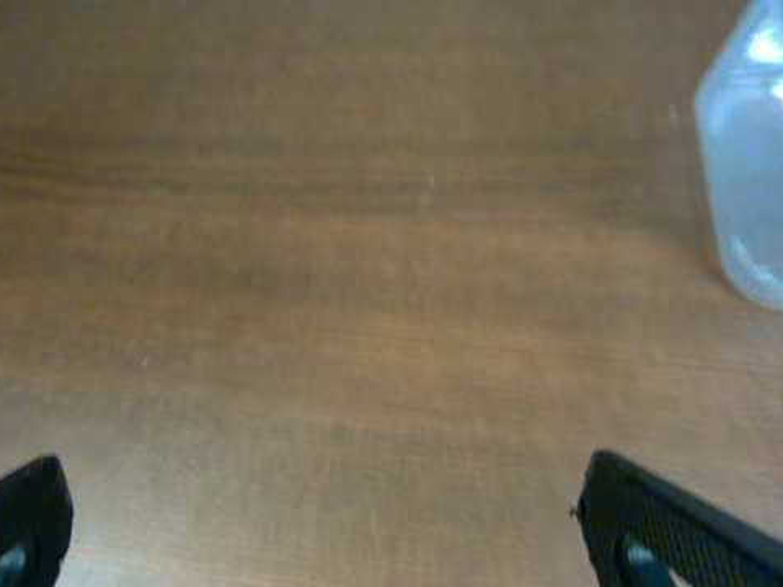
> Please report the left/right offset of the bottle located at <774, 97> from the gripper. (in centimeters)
20.3 right
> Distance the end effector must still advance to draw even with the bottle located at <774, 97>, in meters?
0.186
